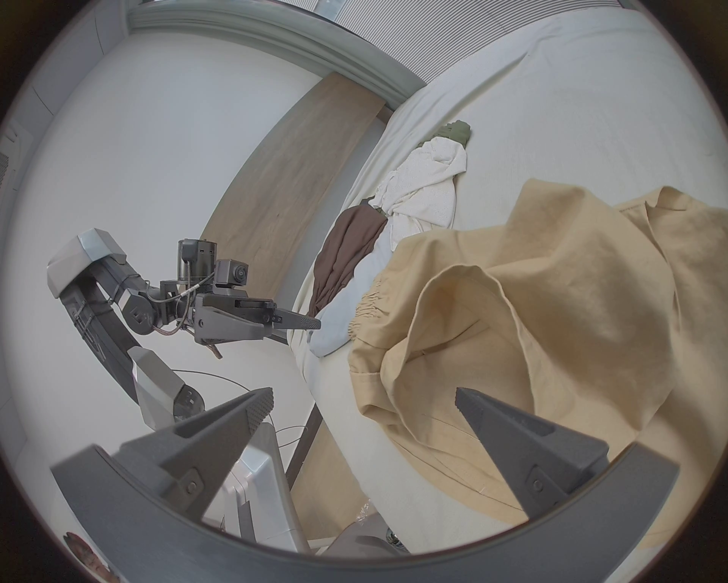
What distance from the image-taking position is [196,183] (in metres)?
0.63

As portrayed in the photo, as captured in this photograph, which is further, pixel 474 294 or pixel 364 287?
pixel 364 287

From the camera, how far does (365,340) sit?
0.15 metres

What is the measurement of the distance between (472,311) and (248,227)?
85.3 centimetres

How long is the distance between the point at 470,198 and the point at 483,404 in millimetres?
267

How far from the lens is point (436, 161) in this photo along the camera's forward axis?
280 millimetres

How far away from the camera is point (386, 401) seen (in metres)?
0.14

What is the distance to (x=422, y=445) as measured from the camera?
0.15 metres

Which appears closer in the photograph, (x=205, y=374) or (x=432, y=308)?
(x=432, y=308)

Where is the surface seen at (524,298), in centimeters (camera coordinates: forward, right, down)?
(9.1, 9.2, 0.3)

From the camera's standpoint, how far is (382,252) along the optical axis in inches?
13.44

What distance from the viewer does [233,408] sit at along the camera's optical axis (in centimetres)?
6.0

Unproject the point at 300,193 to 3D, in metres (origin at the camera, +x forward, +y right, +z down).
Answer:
(0.786, -0.277, -0.437)

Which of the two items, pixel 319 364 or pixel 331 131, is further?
pixel 331 131

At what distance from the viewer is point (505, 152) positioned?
20.1 centimetres

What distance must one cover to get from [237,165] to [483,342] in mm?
1069

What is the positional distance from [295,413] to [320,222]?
1001 mm

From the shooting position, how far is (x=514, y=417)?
0.05 metres

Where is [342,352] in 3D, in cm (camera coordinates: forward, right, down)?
(35.4, -3.7, 11.0)

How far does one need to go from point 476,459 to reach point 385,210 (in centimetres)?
39.7

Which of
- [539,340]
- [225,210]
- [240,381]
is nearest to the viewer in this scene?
[539,340]

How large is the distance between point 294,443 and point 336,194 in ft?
4.65

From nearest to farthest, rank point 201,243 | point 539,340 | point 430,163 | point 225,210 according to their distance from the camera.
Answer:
point 539,340
point 201,243
point 430,163
point 225,210
